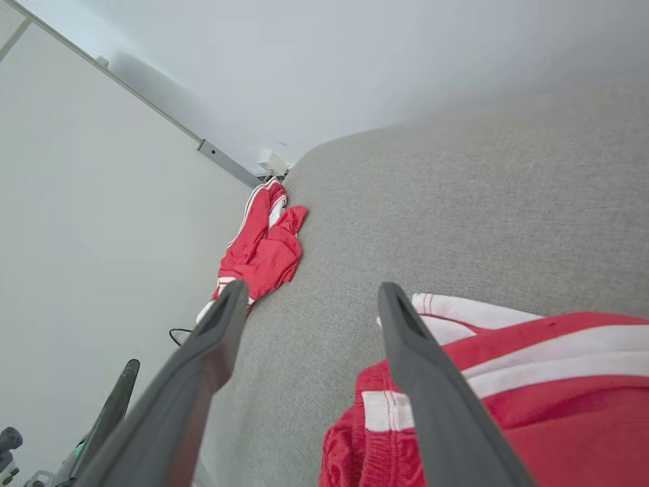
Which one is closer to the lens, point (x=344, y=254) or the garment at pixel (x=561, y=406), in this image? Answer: the garment at pixel (x=561, y=406)
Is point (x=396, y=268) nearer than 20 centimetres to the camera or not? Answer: no
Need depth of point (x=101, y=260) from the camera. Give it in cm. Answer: 74.6 centimetres
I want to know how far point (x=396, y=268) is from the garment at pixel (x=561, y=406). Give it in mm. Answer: 160 millimetres
